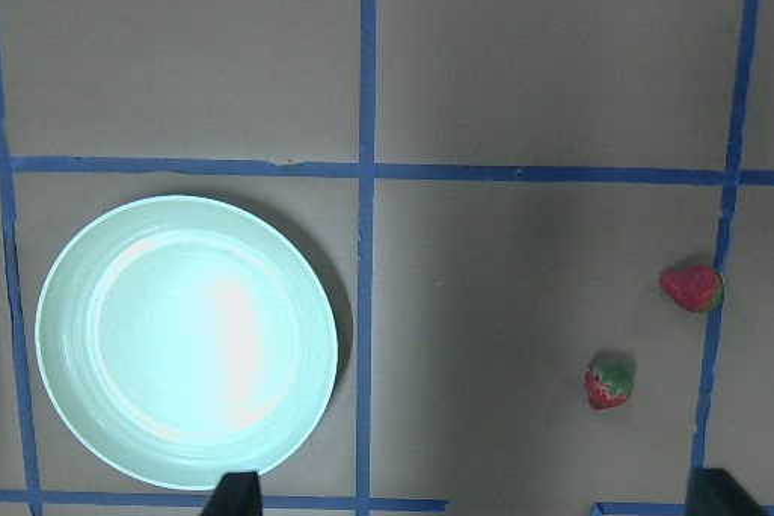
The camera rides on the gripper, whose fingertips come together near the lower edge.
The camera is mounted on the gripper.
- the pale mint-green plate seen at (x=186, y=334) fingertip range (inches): 14
